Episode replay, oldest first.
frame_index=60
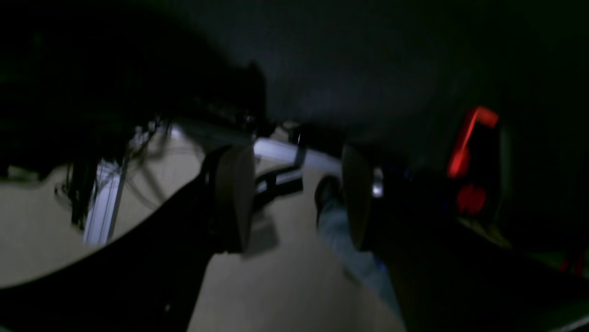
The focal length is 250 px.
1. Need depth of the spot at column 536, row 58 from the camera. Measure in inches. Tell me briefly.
9.1 inches from the camera.
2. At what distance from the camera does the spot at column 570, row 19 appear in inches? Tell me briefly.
Maybe 9.1 inches.
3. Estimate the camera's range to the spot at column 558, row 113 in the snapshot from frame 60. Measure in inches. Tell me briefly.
Looks like 10.5 inches.
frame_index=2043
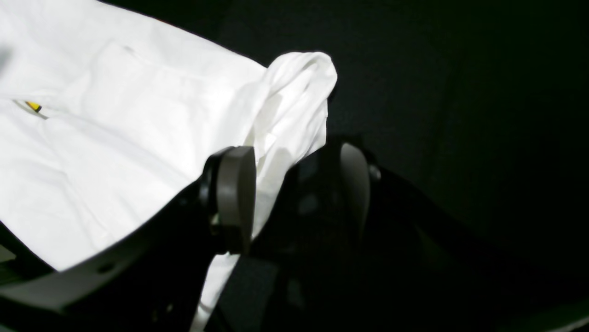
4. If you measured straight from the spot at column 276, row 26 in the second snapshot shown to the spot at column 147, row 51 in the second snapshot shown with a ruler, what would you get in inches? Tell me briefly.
4.5 inches
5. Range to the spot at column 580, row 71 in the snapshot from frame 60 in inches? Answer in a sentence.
It's about 10.1 inches away.
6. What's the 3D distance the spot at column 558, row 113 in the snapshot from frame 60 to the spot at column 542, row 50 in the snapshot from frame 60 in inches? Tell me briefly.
Estimated: 3.2 inches.
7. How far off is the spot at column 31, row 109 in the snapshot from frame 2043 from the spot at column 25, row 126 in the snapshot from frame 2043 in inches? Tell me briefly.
Estimated: 0.6 inches.
